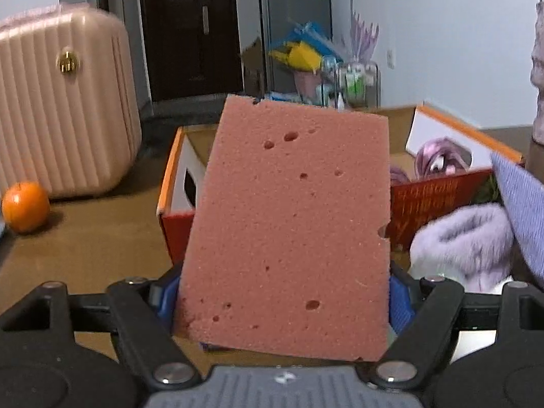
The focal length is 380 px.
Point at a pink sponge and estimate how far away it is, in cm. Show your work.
Position in the image: (288, 230)
Edges: (194, 218), (389, 242)
Size in the image = sqrt((389 - 194)^2 + (242 - 218)^2) = 196 px
Physical size: about 6.6 cm
Depth = focal length * physical size / size in the image = 380 * 6.6 / 196 = 12.8 cm
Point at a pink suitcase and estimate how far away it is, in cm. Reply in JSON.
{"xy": [29, 103], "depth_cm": 38.3}
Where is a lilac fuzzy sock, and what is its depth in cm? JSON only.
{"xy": [462, 241], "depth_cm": 23.5}
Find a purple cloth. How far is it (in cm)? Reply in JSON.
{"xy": [538, 230], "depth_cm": 21.9}
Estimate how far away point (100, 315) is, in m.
0.089
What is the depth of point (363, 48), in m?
2.198
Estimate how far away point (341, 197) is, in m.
0.132
